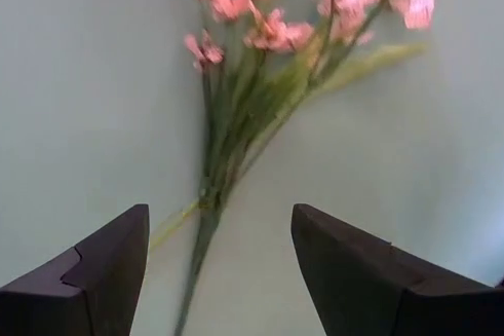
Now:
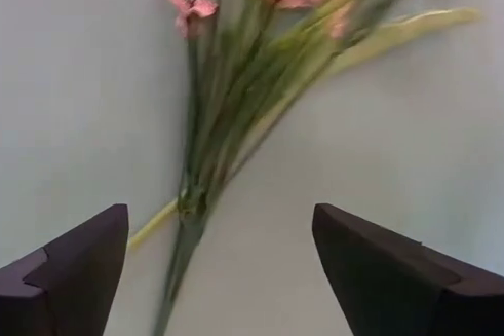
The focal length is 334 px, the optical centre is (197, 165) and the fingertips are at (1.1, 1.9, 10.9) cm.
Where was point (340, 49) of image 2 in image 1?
[317, 81]
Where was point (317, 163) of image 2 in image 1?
[305, 168]
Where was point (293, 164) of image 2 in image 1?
[286, 169]
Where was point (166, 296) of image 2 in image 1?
[188, 284]
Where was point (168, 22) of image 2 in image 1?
[187, 64]
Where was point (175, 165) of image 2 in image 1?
[194, 171]
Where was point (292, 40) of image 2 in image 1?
[280, 77]
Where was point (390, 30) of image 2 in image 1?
[356, 65]
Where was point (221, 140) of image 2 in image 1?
[230, 152]
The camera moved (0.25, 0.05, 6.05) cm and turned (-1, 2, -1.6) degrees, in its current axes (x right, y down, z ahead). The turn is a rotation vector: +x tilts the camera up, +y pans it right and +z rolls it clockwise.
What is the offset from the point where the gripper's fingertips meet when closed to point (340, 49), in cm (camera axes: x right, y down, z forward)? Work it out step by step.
In image 1: (317, 81)
Lens distortion: small
With the camera's turn undone = (317, 81) rotated by (1, -2, 1.6) degrees = (307, 79)
Disparity in x = 307 - 340 = -33 px
Pixels from centre = 307 - 197 = 110 px
Depth = (focal length · move right - pixels from centre · move ahead) / disparity = (334 · 0.25 - 110 · 6.05) / (-33) = (83.5 - 665.5) / (-33) = -582 / (-33) = 17.6 cm
Right of the camera = (x - centre x) · depth / focal length = (340 - 197) · 17.6 / 334 = 7.5 cm
Down from the camera = (y - centre y) · depth / focal length = (49 - 165) · 17.6 / 334 = -6.1 cm
Offset = (right, down, depth) - fingertips = (7.5, -6.1, 17.6) - (1.1, 1.9, 10.9) = (6.4, -8.0, 6.7) cm
Is that point where the fingertips would close? no
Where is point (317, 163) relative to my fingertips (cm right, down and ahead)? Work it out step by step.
In image 1: (305, 168)
Lens distortion: small
With the camera's turn undone = (305, 168) rotated by (1, -2, 1.6) degrees = (292, 165)
Disparity in x = 292 - 317 = -25 px
Pixels from centre = 292 - 197 = 95 px
Depth = (focal length · move right - pixels from centre · move ahead) / disparity = (334 · 0.25 - 95 · 6.05) / (-25) = (83.5 - 574.75) / (-25) = -491.25 / (-25) = 19.6 cm
Right of the camera = (x - centre x) · depth / focal length = (317 - 197) · 19.6 / 334 = 7.0 cm
Down from the camera = (y - centre y) · depth / focal length = (163 - 165) · 19.6 / 334 = -0.1 cm
Offset = (right, down, depth) - fingertips = (7.0, -0.1, 19.6) - (1.1, 1.9, 10.9) = (5.9, -2.0, 8.7) cm
Is that point where the fingertips would close? no
